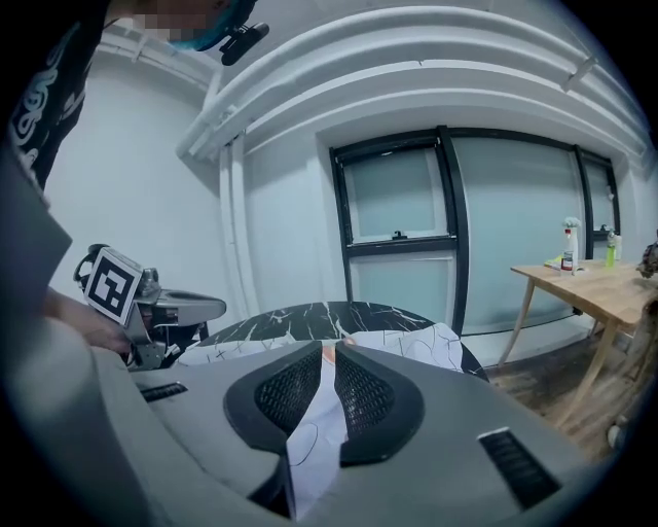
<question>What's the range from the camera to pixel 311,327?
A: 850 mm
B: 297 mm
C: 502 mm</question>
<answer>C</answer>
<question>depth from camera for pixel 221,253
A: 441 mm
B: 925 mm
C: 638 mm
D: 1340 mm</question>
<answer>D</answer>
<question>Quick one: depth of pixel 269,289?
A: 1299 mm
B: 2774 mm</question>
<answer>A</answer>
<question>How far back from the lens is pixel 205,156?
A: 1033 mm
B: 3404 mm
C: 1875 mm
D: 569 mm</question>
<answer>A</answer>
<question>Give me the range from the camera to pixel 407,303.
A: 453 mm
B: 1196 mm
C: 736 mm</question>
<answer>B</answer>
